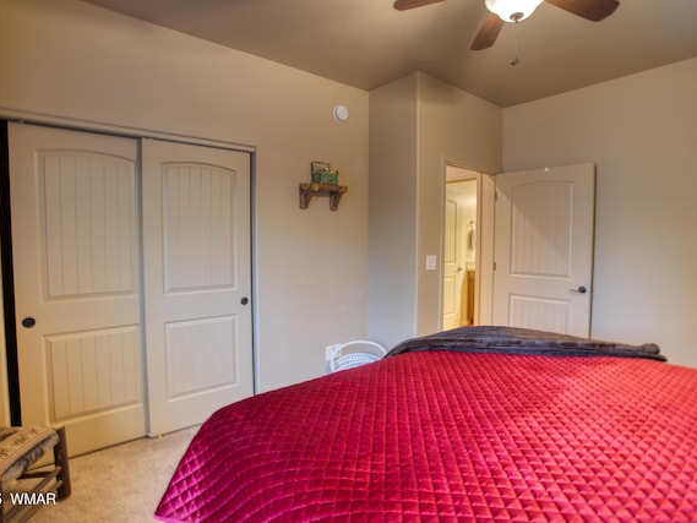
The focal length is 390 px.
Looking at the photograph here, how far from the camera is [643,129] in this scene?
2.95m

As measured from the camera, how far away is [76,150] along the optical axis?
7.18ft

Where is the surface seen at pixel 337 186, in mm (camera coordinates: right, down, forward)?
(-85, -580, 3024)

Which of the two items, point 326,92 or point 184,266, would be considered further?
point 326,92

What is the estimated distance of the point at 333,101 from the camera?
3141 millimetres

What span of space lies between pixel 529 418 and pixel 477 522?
1.57 feet

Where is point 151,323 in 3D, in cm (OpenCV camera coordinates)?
(-124, 39, 245)

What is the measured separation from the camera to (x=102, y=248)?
2287 mm

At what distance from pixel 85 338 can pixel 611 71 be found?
4022mm

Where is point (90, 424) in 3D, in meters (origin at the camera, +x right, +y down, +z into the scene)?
(-1.52, 0.96, 2.30)

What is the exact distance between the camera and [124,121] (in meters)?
2.25

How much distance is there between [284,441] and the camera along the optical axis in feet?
3.33

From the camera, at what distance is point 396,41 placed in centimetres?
248

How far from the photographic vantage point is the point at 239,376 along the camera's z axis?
2.82 meters

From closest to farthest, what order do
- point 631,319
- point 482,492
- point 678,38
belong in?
1. point 482,492
2. point 678,38
3. point 631,319

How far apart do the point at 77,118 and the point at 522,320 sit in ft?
11.8

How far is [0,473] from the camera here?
149cm

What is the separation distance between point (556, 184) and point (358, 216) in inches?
67.2

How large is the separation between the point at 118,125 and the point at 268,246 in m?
1.17

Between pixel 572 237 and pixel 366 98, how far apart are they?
2.07 m

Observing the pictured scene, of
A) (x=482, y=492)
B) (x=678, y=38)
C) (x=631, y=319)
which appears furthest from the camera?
(x=631, y=319)

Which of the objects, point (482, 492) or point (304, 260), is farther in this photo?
point (304, 260)
